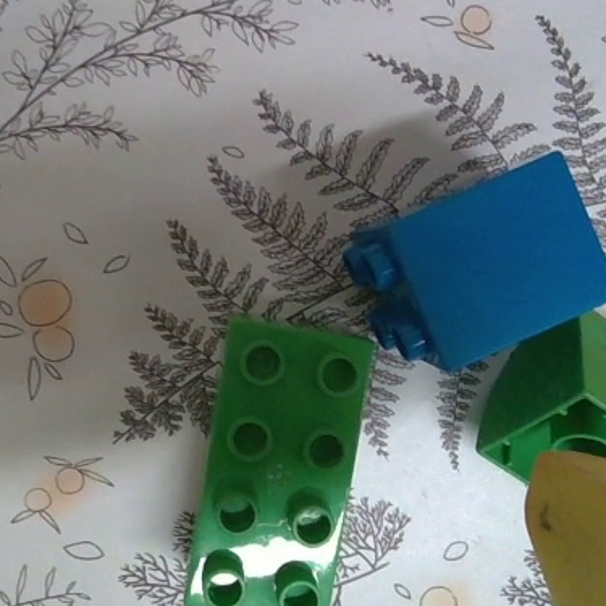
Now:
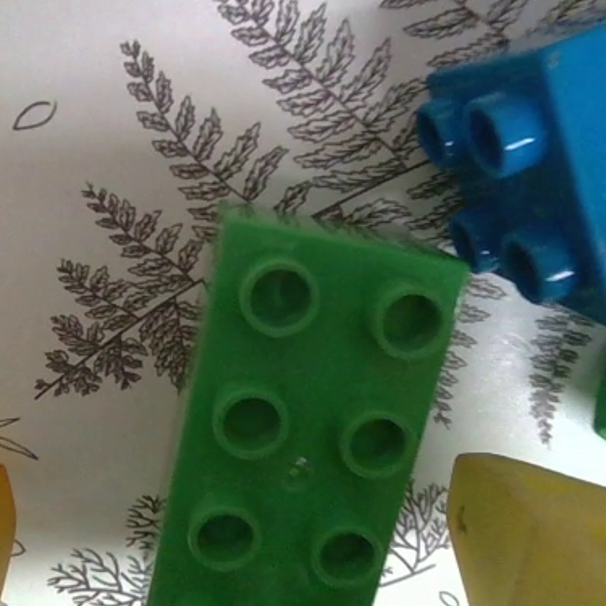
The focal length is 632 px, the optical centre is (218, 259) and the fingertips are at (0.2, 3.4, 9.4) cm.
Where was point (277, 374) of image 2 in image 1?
[264, 409]
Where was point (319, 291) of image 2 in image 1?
[284, 358]
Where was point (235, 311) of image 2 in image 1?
[237, 371]
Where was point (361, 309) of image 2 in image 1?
[310, 368]
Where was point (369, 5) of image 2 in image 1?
[312, 193]
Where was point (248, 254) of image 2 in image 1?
[243, 339]
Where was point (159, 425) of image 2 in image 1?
[194, 460]
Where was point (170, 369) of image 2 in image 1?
[200, 421]
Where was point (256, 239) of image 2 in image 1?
[248, 331]
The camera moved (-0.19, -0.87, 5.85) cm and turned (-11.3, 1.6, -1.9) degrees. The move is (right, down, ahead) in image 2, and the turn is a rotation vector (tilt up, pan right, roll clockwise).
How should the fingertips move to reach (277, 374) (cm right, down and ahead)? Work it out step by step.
Same point in image 1: (264, 409)
Lens distortion: small
Corrected for the turn = (264, 409) rotated by (11.3, -1.6, 1.9) degrees = (242, 283)
Disparity in y = 283 − 374 = -91 px
Pixels from centre = 283 − 259 = 24 px
Depth = (focal length × move down − pixels from centre × move ahead) ÷ disparity = (632 × (-0.87) − 24 × 5.85) ÷ (-91) = (-549.84 − 140.4) ÷ (-91) = -690.24 ÷ (-91) = 7.6 cm
Right of the camera = (x − centre x) × depth ÷ focal length = (277 − 218) × 7.6 ÷ 632 = 0.7 cm
Down from the camera = (y − centre y) × depth ÷ focal length = (374 − 259) × 7.6 ÷ 632 = 1.4 cm
Offset = (right, down, depth) − fingertips = (0.7, 1.4, 7.6) − (0.2, 3.4, 9.4) = (0.5, -2.0, -1.8) cm
Between the fingers? no
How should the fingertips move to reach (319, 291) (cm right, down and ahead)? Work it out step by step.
Same point in image 1: (284, 358)
Lens distortion: small
Corrected for the turn = (284, 358) rotated by (11.3, -1.6, 1.9) degrees = (264, 234)
Disparity in y = 234 − 291 = -57 px
Pixels from centre = 234 − 259 = -25 px
Depth = (focal length × move down − pixels from centre × move ahead) ÷ disparity = (632 × (-0.87) − (-25) × 5.85) ÷ (-57) = (-549.84 − (-146.25)) ÷ (-57) = -403.59 ÷ (-57) = 7.1 cm
Right of the camera = (x − centre x) × depth ÷ focal length = (319 − 218) × 7.1 ÷ 632 = 1.1 cm
Down from the camera = (y − centre y) × depth ÷ focal length = (291 − 259) × 7.1 ÷ 632 = 0.4 cm
Offset = (right, down, depth) − fingertips = (1.1, 0.4, 7.1) − (0.2, 3.4, 9.4) = (0.9, -3.0, -2.3) cm
Between the fingers? no
